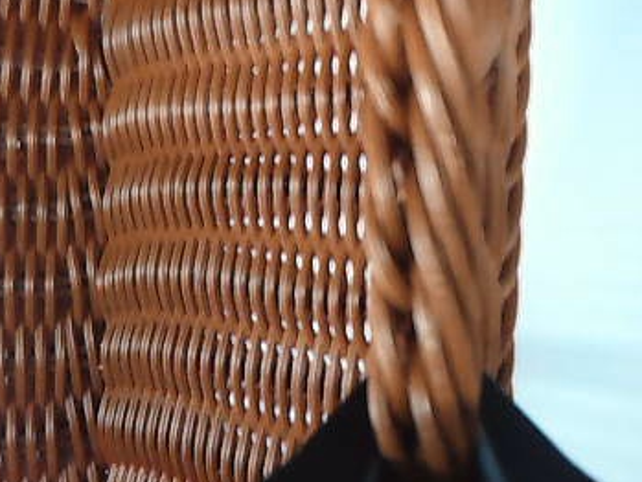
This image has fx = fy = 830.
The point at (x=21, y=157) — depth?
Roughly 24.8 cm.

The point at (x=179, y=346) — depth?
Roughly 22.7 cm.

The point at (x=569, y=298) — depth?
Roughly 32.6 cm.

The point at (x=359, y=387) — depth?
Roughly 11.8 cm.

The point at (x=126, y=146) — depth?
Roughly 24.6 cm.

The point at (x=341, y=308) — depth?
Roughly 18.7 cm.

